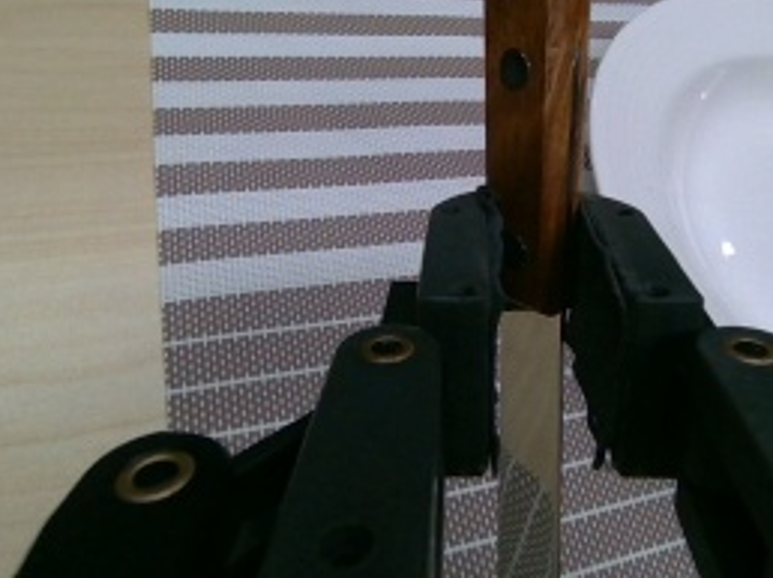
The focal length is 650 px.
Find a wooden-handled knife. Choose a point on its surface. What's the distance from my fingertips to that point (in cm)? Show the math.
Where the fingertips would meet: at (535, 262), depth ≈ 11.4 cm
Wooden-handled knife: at (531, 82), depth ≈ 8.9 cm
Ahead = object depth - fingertip depth = 8.9 - 11.4 = -2.5 cm
Right of the fingertips ≈ -0.2 cm
Down from the fingertips ≈ -2.6 cm
Straight-line distance = √(ahead² + right² + down²) = √((-2.5)² + (-0.2)² + (-2.6)²) = 3.6 cm
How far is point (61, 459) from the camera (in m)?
0.15
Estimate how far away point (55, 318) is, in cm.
16.4
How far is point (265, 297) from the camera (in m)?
0.18
